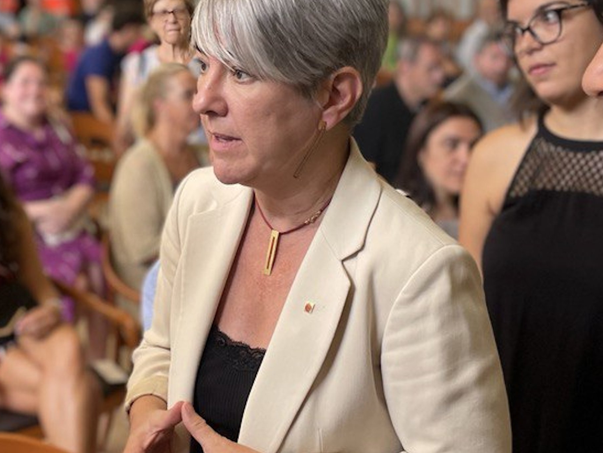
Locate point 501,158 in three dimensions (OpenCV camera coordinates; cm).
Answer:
(41, -14, 192)

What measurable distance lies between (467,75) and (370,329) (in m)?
4.77

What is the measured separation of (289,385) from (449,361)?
22 centimetres

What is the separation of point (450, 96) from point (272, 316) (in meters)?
3.28

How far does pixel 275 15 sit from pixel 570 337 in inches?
35.1

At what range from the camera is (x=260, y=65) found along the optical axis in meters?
1.20

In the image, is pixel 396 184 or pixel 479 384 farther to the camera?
pixel 396 184

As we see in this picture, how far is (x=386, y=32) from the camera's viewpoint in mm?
1327

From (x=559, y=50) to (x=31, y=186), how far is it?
2872 millimetres

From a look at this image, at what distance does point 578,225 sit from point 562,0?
16.6 inches

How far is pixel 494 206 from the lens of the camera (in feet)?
6.30

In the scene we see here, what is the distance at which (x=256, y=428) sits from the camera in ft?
4.11

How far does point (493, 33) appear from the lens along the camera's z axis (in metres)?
6.43

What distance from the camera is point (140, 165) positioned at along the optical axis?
10.9 ft

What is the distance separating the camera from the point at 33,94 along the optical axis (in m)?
4.02

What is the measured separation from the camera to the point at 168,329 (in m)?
1.56

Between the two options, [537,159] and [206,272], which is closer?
[206,272]

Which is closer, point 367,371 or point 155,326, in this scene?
point 367,371

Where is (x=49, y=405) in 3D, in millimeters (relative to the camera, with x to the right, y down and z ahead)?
(-855, 605, 2994)

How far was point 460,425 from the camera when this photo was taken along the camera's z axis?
125 cm

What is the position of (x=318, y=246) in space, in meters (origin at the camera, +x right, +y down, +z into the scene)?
(0.02, 0.03, 1.28)

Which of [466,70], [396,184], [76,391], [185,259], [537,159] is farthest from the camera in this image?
[466,70]

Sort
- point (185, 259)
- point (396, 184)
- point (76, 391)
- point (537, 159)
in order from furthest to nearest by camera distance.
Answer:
1. point (396, 184)
2. point (76, 391)
3. point (537, 159)
4. point (185, 259)
